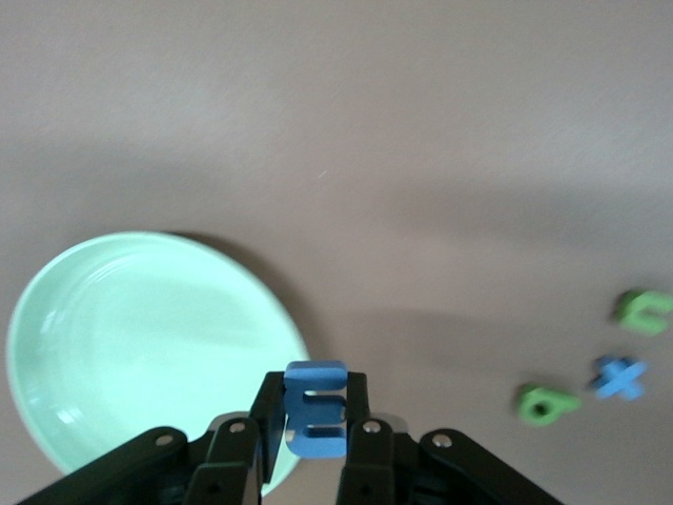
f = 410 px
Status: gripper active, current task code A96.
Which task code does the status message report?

A96

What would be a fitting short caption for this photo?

Gripper holding a blue piece beside a plate

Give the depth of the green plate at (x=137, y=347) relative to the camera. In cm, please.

27.5 cm

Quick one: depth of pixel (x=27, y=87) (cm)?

24.6 cm

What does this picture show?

A black gripper holds a blue letter-like piece by the edge of a pale green plate, with two green pieces and a blue one lying on the grey surface to the right.

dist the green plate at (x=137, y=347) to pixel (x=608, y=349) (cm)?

30.7 cm

